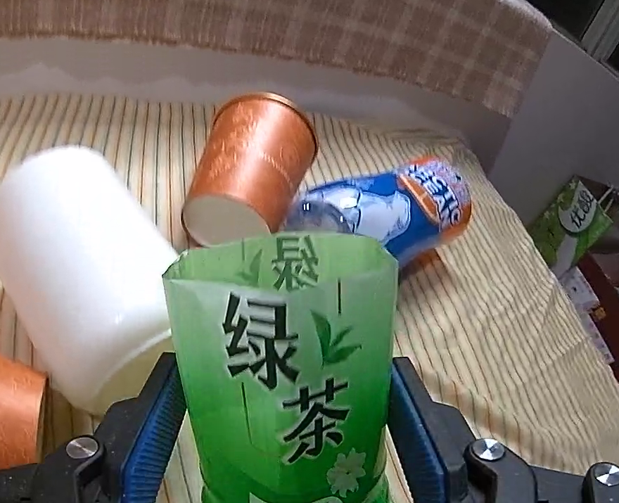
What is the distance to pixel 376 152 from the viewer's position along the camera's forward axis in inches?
15.44

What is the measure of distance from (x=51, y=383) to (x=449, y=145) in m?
0.455

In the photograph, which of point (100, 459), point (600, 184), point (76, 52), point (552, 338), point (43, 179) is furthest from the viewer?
point (600, 184)

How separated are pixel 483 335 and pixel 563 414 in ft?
0.299

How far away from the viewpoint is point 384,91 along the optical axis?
0.408m

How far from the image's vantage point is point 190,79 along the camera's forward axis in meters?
0.330

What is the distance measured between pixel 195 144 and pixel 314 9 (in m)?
0.147

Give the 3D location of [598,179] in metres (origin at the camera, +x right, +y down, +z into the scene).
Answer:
(0.584, -0.146, 0.723)

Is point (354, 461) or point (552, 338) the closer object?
point (354, 461)

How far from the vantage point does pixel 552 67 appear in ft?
1.472

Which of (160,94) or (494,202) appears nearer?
(160,94)

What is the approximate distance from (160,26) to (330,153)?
0.179 meters

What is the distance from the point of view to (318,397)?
0.297 ft

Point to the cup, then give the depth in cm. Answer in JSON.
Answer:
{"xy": [284, 409], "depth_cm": 9.0}

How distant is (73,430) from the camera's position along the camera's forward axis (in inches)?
6.10

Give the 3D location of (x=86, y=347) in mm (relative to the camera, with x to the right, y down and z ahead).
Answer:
(-73, 32, 126)

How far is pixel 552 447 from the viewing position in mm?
235

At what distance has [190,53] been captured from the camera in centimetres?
31.1
